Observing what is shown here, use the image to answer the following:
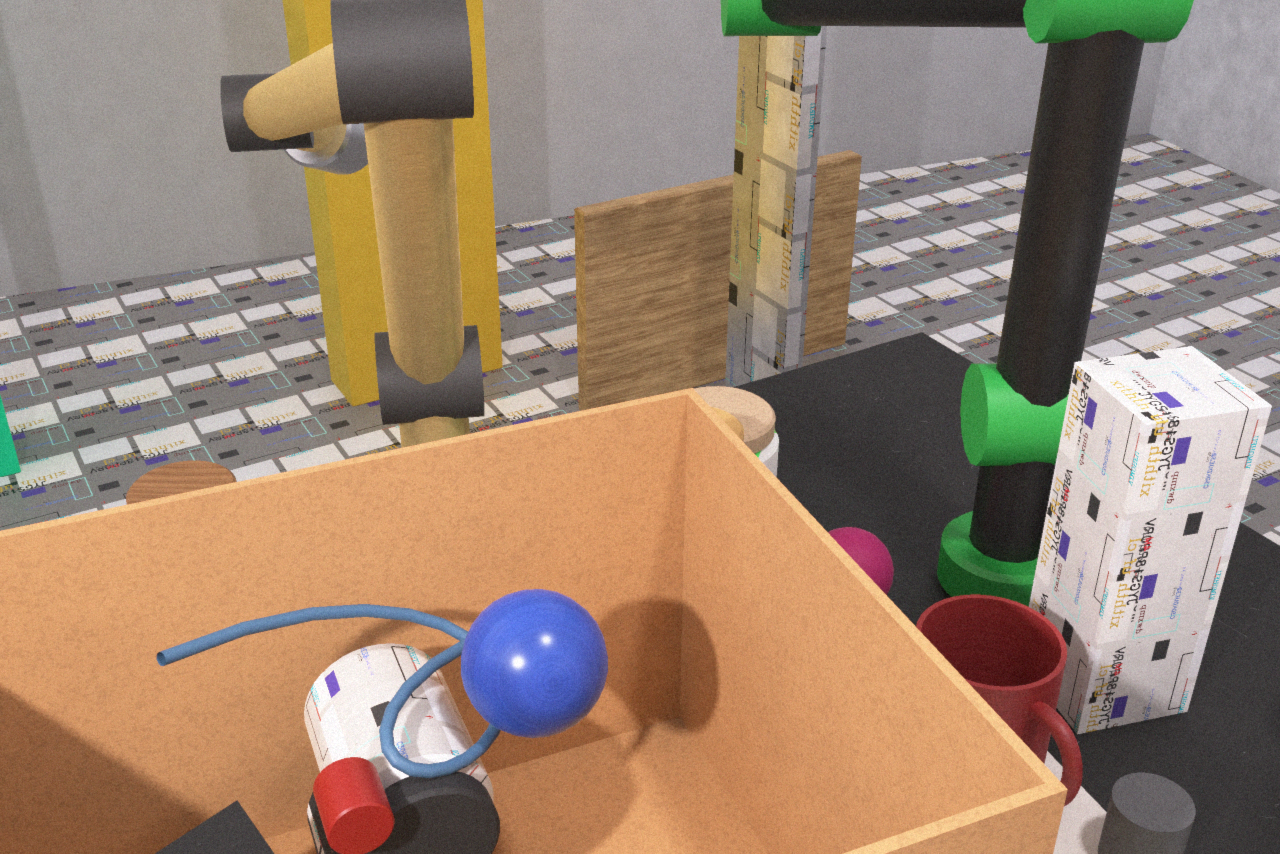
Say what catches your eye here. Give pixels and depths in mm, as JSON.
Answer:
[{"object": "cylinder", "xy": [353, 806], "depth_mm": 535}]

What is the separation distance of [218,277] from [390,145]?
2691mm

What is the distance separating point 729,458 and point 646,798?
21.2 cm

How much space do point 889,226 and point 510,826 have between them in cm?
299.5

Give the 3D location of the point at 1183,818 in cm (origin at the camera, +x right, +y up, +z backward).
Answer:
(27.2, -19.6, -68.4)

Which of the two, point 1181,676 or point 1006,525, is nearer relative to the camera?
point 1181,676

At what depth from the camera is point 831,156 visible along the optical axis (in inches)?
107.76

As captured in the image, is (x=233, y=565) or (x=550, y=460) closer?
(x=233, y=565)

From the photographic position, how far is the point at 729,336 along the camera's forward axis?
242.6 centimetres

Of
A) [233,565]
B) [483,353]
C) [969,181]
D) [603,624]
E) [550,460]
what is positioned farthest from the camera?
[969,181]

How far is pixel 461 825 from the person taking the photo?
0.579 metres

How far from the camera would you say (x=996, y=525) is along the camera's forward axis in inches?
34.34

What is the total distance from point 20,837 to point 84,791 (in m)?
0.037

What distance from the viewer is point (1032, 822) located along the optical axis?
18.13 inches

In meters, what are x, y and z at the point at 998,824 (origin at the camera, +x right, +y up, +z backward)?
(0.119, -0.132, -0.453)

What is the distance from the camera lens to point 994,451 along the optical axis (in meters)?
0.830

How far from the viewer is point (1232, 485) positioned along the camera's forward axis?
72.6 centimetres

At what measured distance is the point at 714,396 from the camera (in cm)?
91.6
